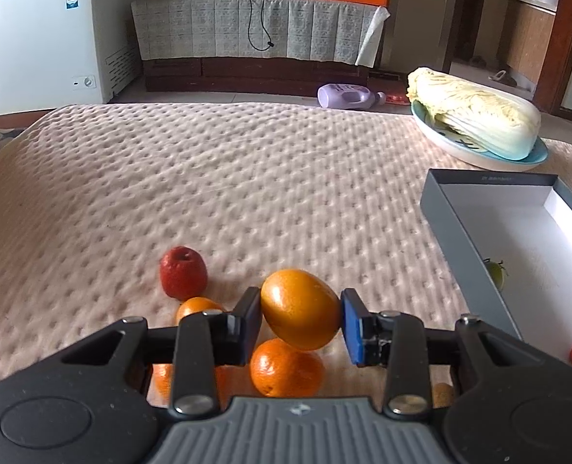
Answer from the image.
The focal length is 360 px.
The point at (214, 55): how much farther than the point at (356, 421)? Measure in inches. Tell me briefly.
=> The point at (214, 55) is 60.3 inches farther back.
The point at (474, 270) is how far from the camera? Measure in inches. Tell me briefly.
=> That's 9.1 inches.
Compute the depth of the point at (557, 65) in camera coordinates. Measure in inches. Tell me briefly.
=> Around 72.1 inches.
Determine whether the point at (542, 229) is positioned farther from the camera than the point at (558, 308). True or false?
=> true
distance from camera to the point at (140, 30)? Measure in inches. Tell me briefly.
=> About 59.1 inches.
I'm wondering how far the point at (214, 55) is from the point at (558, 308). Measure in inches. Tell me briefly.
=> The distance is about 68.4 inches.
